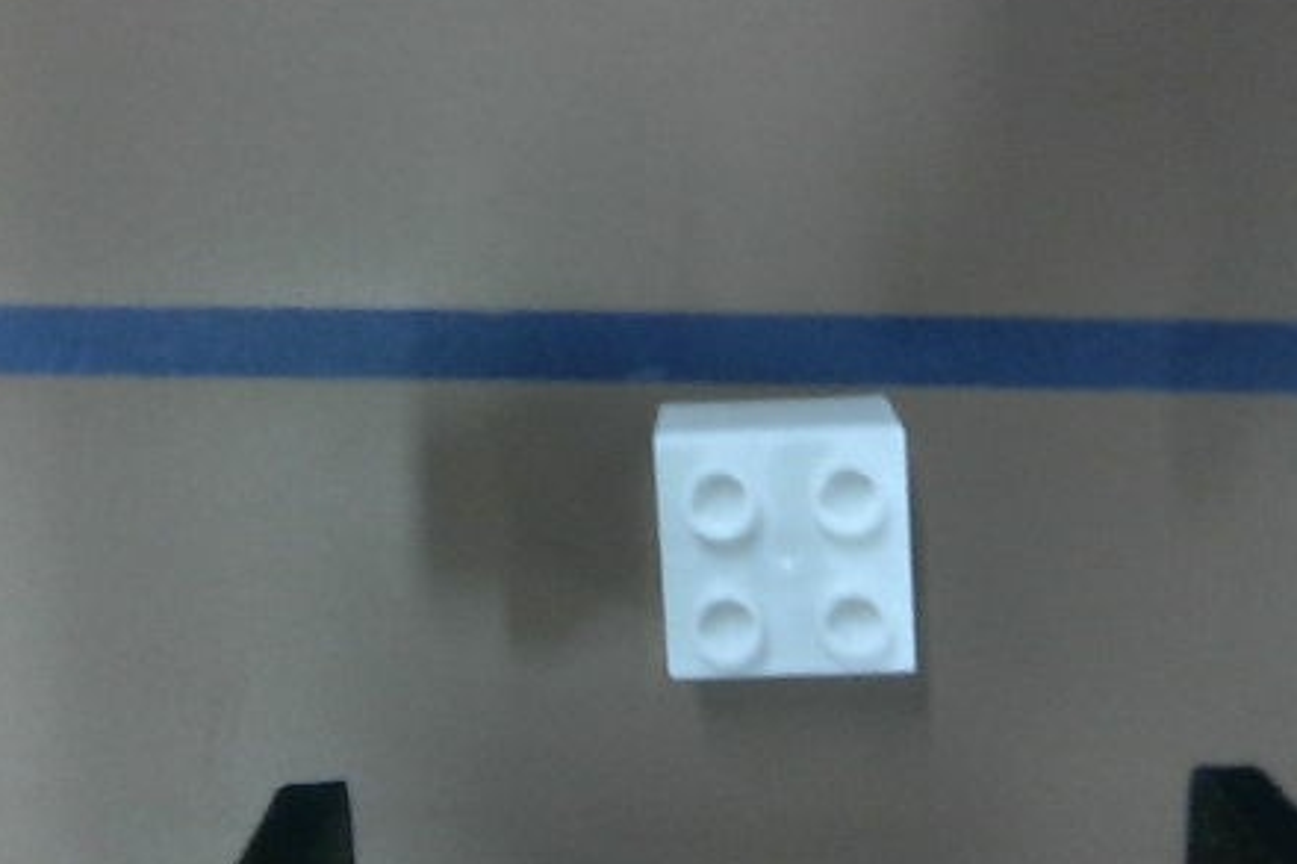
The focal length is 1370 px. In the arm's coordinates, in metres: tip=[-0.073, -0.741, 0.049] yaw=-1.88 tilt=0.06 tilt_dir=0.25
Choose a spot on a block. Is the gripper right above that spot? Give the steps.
Block: pixel (785, 579)
Spot straight below the gripper: (749, 683)
Gap right in the image ≈ 0.004 m
Gap up in the image ≈ 0.022 m
Image right, in the arm's axes = (cos(yaw), sin(yaw)) = (cos(-1.88), sin(-1.88)) = (-0.304, -0.953)
Image up, in the arm's axes = (-sin(yaw), cos(yaw)) = (0.953, -0.304)
Move = gap right · image right + gap up · image up = 0.004 · (-0.304, -0.953) + 0.022 · (0.953, -0.304) = (0.020, -0.010) m
Target = tip + move = (-0.073, -0.741) + (0.020, -0.010) = (-0.053, -0.751) m
Length of the move = √(0.020² + (-0.010)²) = 0.022 m
Lined up (within 0.02 m)? 0.022 ≥ 0.02, so no
